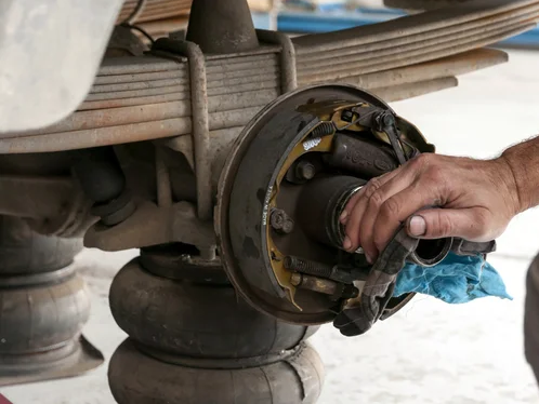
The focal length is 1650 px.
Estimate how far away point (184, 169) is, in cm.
195.4
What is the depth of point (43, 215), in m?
2.123
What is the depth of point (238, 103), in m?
1.929
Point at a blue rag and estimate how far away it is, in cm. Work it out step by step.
Location: (452, 280)
Endpoints: (397, 279), (502, 280)
Apparent size = sqrt((502 - 397)^2 + (280 - 279)^2) = 105 px
Physical size ≈ 11.0 cm
Depth = focal length * physical size / apparent size = 1650 * 11.0 / 105 = 172.9 cm
